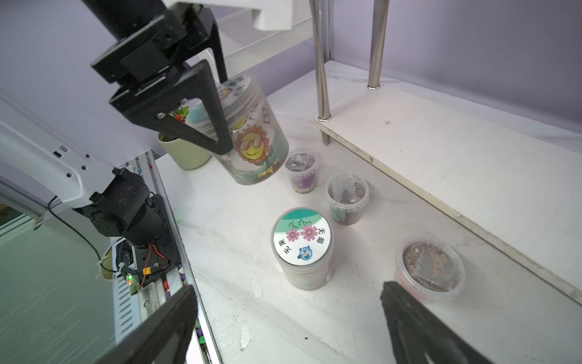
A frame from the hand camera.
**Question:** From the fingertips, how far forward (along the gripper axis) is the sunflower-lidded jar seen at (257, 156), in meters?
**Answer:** Approx. 0.139 m.

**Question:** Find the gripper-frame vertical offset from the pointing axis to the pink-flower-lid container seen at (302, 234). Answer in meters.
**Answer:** It's 0.095 m down.

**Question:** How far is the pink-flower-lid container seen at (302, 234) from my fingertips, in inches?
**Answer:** 6.9 in, roughly.

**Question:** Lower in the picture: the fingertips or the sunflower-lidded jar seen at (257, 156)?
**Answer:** In the picture, the fingertips appear lower than the sunflower-lidded jar seen at (257, 156).

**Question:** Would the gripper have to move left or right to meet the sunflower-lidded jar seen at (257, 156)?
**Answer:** Looks like left.

